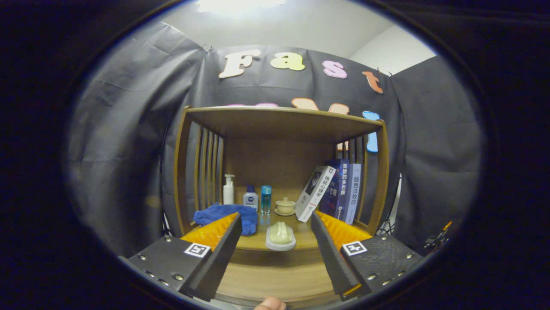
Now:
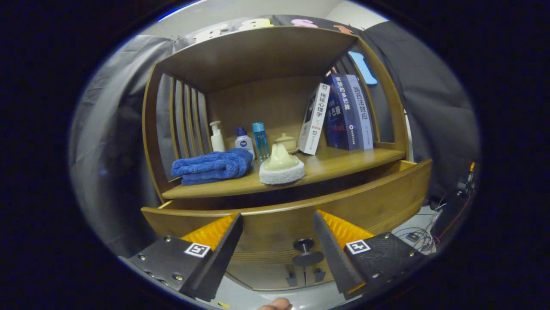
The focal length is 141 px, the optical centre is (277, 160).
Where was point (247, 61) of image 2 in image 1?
[273, 129]
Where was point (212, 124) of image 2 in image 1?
[227, 176]
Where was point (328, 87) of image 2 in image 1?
[334, 170]
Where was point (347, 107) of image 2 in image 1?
[342, 193]
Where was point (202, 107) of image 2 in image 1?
[220, 152]
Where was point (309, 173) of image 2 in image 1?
[298, 245]
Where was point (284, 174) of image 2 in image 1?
[282, 247]
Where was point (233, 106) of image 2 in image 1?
[248, 158]
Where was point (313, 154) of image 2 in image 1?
[304, 222]
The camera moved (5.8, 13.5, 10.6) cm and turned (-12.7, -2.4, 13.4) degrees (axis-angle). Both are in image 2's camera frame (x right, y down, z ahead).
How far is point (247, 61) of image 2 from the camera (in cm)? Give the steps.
Match in image 1: (273, 129)
Lens distortion: too large to triangulate
Estimated depth: about 32.2 cm
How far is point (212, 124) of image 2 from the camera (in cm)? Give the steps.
Match in image 1: (227, 176)
Lens distortion: too large to triangulate
Estimated depth: about 44.4 cm
